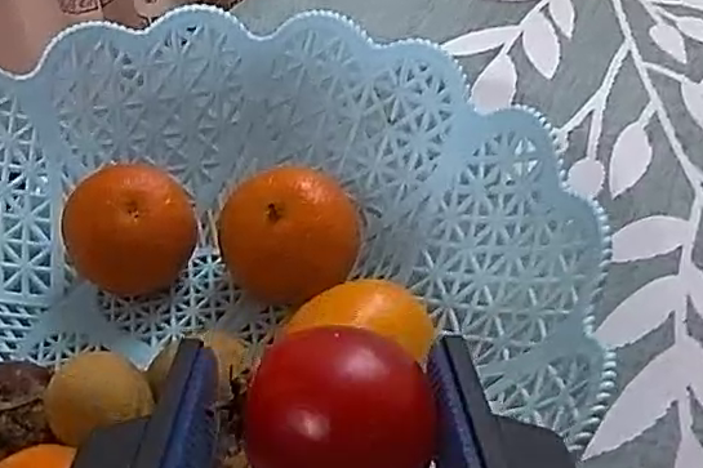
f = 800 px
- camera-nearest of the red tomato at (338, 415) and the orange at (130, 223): The red tomato
